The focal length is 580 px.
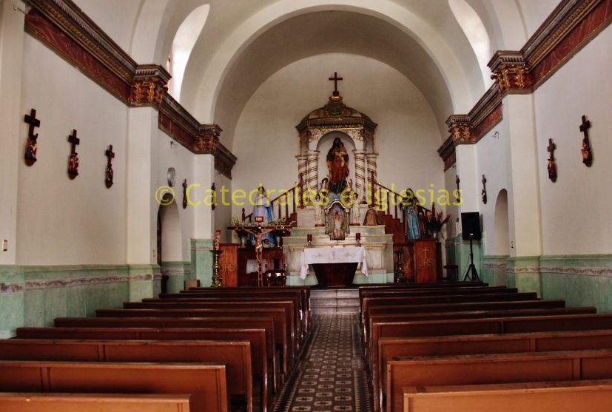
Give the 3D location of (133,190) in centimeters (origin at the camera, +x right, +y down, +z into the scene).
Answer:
(-293, -27, 992)

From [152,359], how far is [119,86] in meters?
6.54

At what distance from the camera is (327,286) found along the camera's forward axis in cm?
1437

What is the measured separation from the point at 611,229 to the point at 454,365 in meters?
4.71

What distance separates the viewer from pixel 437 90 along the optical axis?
15.7m

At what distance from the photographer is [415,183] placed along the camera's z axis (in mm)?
17967

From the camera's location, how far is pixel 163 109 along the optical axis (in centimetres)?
1105

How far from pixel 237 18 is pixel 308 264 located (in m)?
5.98

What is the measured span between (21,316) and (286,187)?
12.3m

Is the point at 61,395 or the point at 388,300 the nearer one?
the point at 61,395

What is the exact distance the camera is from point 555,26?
830 cm

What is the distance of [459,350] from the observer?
421 cm

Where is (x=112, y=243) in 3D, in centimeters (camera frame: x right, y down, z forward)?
(-306, 59, 921)

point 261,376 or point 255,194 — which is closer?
point 261,376

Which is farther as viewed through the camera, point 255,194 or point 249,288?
point 255,194

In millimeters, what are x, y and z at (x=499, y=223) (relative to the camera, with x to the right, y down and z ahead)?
(4043, 354, 12104)

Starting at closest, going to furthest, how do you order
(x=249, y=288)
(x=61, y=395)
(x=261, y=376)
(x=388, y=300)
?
(x=61, y=395) → (x=261, y=376) → (x=388, y=300) → (x=249, y=288)

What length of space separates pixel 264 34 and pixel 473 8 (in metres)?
5.50

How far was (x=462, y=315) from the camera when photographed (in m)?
5.85

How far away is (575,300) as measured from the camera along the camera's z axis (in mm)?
8028

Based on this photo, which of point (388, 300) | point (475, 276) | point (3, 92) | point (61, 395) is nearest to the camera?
point (61, 395)

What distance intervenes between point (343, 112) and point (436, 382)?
584 inches

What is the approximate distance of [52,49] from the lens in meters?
7.42
